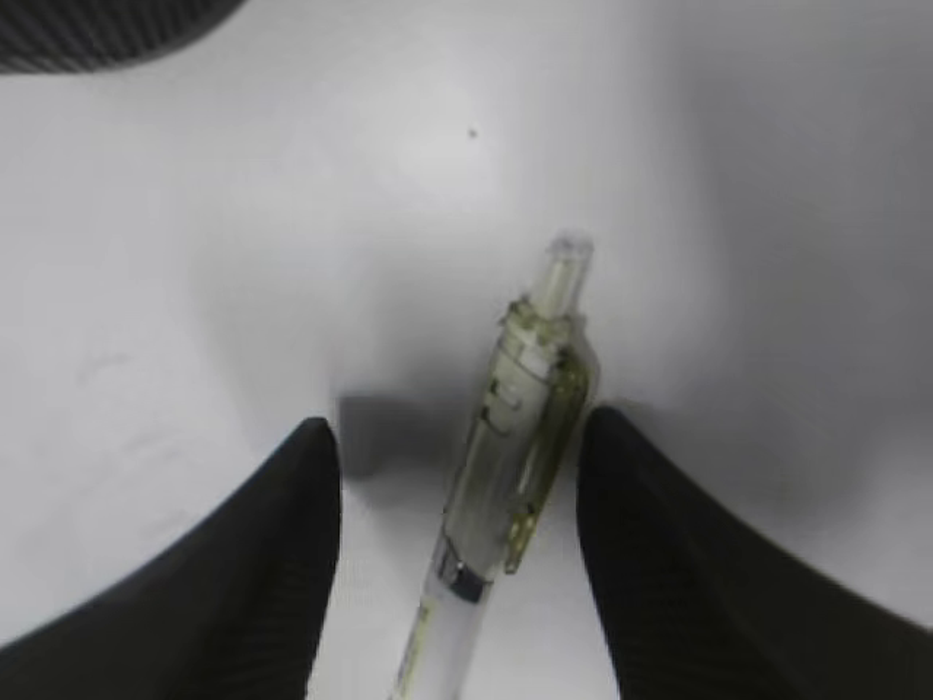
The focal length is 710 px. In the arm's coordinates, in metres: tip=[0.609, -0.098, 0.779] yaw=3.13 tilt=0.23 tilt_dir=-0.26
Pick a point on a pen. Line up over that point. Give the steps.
Pen: pixel (513, 439)
Where the gripper would land: (462, 473)
Error right in the image ≈ 0.009 m
Error up in the image ≈ 0.011 m
Image right, in the arm's axes = (cos(yaw), sin(yaw)) = (cos(3.13), sin(3.13)) = (-1.000, 0.012)
Image up, in the arm's axes = (-sin(yaw), cos(yaw)) = (-0.012, -1.000)
Move = error right × image right + error up × image up = 0.009 × (-1.000, 0.012) + 0.011 × (-0.012, -1.000) = (-0.009, -0.011) m
New position = tip + move = (0.609, -0.098) + (-0.009, -0.011) = (0.600, -0.109) m
Distance to move = √((-0.009)² + (-0.011)²) = 0.014 m
Lined up already (within 0.02 m)? 0.014 < 0.02, so yes
